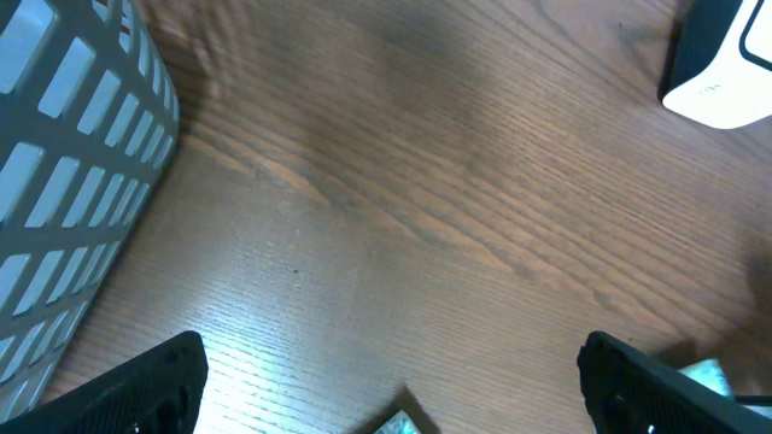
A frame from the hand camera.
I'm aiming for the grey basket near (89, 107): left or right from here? left
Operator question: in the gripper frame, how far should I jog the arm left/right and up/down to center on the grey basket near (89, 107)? left 10.2 cm / up 4.7 cm
